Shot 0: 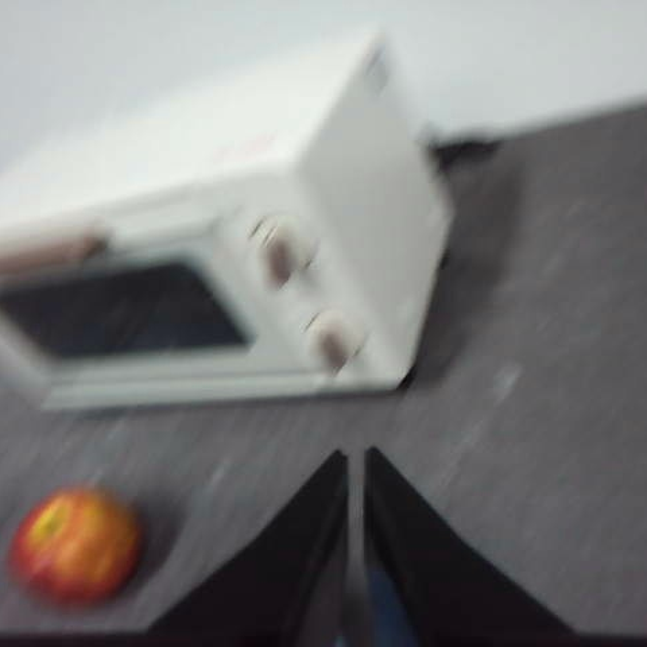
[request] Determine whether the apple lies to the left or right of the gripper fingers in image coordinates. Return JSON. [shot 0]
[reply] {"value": "left"}
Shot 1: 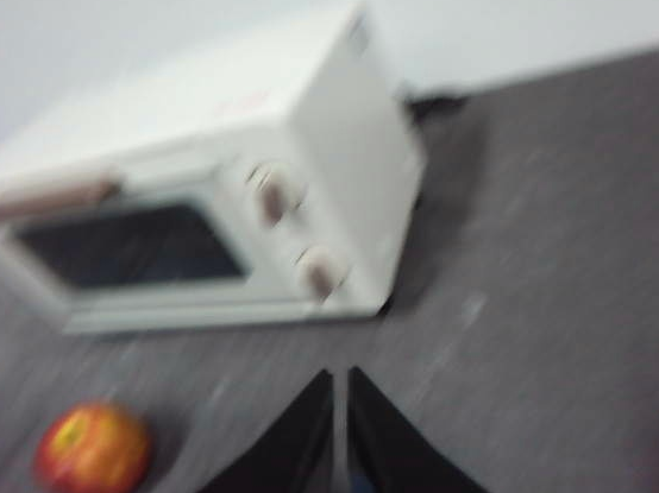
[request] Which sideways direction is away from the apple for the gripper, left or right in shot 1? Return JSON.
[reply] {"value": "right"}
